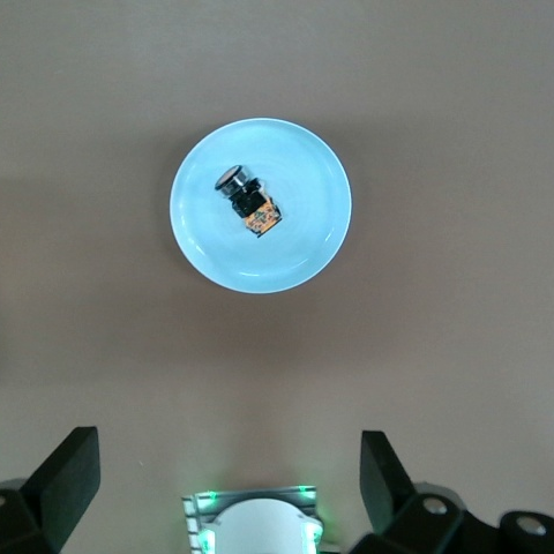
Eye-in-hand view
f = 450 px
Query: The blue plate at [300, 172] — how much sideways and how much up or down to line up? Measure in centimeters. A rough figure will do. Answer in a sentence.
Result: Slide 5 cm right and 13 cm up.
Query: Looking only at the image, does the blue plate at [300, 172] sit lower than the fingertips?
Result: No.
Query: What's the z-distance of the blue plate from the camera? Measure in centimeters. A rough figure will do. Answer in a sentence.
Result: The camera is 46 cm from the blue plate.
